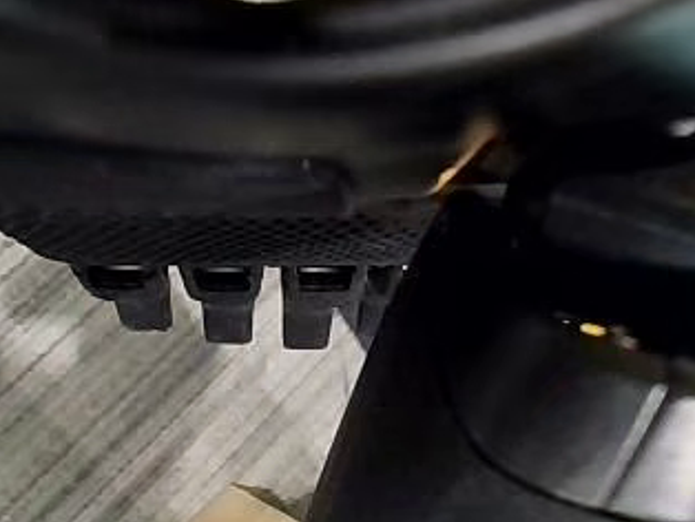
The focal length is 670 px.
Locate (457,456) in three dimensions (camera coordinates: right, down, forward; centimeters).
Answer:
(1.1, 1.9, 6.4)

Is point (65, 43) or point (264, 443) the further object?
point (264, 443)

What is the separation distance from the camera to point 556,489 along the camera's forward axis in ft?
0.205

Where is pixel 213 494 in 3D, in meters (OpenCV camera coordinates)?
(-0.121, 0.211, 0.574)

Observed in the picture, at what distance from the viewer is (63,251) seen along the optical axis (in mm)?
105

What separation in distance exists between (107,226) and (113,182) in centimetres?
3.6

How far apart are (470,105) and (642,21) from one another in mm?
12

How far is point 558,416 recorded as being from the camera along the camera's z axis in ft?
0.200

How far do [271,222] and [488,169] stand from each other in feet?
0.109

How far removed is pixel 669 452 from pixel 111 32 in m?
0.057

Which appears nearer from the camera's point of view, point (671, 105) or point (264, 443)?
point (671, 105)

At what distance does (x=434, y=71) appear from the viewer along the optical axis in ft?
0.177

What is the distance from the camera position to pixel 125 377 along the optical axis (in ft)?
1.781

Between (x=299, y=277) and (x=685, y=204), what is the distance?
9.7 cm

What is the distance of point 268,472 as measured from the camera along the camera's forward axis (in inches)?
23.87

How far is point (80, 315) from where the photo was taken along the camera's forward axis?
53.1 cm

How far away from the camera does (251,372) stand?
60.0 cm

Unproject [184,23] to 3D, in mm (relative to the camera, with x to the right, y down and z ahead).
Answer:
(-12, -17, 50)

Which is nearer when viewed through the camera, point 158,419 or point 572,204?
point 572,204

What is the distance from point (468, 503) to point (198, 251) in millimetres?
60

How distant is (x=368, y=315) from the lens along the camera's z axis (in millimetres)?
160
